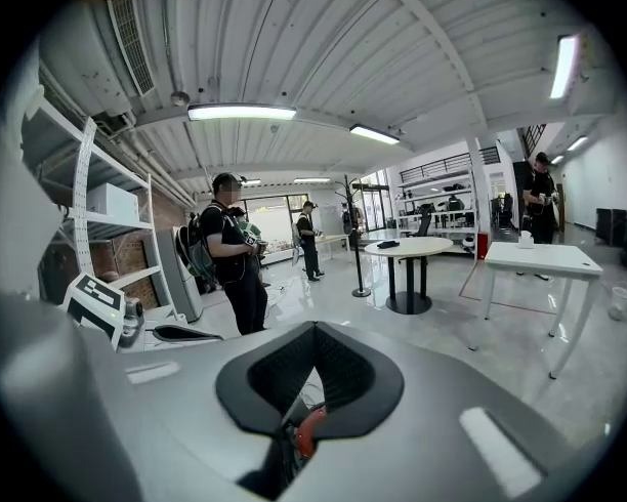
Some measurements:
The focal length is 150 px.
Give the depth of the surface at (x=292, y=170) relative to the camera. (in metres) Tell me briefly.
Somewhere near 3.68 meters.
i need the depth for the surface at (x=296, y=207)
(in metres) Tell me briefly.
It's 5.29 meters away.
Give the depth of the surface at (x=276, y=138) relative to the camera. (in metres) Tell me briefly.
It's about 2.47 meters away.
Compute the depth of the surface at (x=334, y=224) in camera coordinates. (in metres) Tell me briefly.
Somewhere near 5.75 meters.
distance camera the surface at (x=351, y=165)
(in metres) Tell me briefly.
Its depth is about 4.32 meters.
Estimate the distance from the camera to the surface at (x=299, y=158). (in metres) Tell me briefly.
Approximately 3.46 meters.
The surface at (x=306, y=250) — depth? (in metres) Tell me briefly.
That's 3.12 meters.
